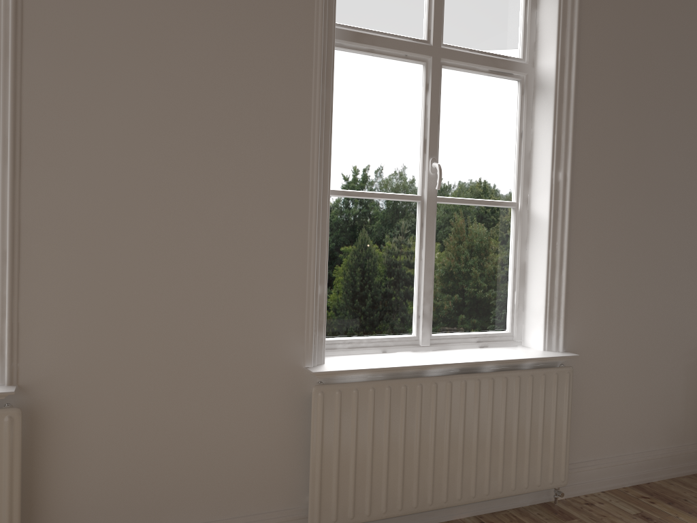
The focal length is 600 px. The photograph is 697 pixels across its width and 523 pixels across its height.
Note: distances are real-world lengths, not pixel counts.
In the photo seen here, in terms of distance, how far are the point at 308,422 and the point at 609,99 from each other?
1.96 metres

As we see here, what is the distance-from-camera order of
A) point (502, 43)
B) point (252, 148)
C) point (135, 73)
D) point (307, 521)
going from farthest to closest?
point (502, 43) → point (307, 521) → point (252, 148) → point (135, 73)

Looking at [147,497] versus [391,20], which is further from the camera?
[391,20]

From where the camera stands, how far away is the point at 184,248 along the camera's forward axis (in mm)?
2015

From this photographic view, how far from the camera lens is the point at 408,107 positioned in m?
2.57

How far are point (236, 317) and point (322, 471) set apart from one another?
64cm

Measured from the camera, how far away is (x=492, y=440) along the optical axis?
2479 millimetres

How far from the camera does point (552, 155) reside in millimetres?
2678

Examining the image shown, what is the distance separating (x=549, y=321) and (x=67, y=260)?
198 cm

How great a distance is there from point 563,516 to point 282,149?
1.91 metres

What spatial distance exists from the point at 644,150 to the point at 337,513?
214 centimetres

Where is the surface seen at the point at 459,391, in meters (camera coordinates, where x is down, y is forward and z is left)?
(0.52, 2.40, -0.44)

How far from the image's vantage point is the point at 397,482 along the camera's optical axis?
230 cm

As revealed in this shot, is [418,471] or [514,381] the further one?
[514,381]

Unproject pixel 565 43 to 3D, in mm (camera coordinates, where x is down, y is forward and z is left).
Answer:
(-963, 2665, -960)

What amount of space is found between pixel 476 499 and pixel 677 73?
2214 millimetres

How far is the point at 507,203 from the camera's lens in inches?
110

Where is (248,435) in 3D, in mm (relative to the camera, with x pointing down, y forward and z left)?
(615, 2135, 355)

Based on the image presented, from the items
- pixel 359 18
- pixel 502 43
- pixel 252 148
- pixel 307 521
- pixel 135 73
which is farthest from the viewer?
pixel 502 43

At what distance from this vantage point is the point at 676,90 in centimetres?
293

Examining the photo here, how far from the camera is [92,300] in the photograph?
1906 millimetres

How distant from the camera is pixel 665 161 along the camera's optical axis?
292cm
